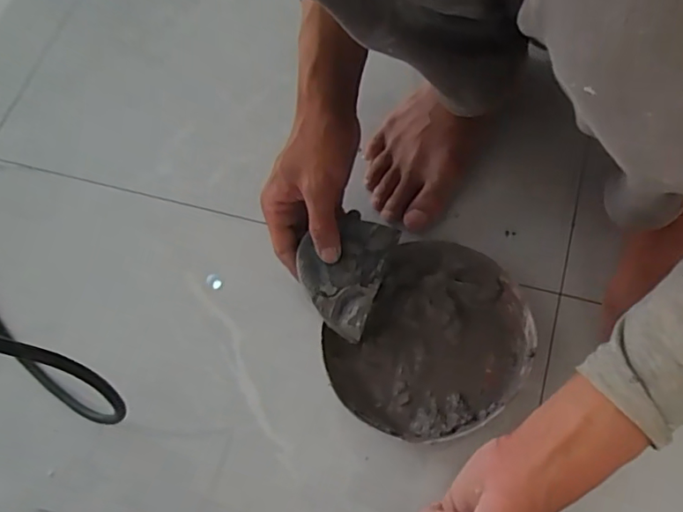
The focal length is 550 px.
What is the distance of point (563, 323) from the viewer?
1.551 ft

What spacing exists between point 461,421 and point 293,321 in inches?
6.88

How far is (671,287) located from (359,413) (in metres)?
0.238

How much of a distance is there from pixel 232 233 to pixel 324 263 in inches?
5.75

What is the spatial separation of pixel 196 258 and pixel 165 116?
164 millimetres

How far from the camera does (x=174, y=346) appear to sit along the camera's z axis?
51.1 cm

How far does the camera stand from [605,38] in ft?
0.468

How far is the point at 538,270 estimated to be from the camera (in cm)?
49.9

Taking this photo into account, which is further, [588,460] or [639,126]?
[588,460]

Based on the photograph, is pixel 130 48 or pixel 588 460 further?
pixel 130 48

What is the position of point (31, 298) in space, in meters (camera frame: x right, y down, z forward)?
(-0.292, 0.043, 0.545)

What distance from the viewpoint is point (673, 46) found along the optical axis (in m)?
0.131

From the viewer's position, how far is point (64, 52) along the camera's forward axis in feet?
2.179

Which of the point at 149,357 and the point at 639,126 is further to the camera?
the point at 149,357

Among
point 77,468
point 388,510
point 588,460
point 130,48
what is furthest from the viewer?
point 130,48

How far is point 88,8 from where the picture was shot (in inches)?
27.62

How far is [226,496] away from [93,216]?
31.7cm

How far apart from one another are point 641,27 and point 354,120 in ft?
1.123

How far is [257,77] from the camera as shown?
0.618 meters

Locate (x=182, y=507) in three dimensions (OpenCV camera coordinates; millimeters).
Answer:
(-129, 206, 444)

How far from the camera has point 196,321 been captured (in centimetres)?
52.0

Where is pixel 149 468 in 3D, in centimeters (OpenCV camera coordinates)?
(-16.0, 18.0, 46.2)

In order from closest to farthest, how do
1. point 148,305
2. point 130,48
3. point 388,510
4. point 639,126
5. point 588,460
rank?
point 639,126, point 588,460, point 388,510, point 148,305, point 130,48
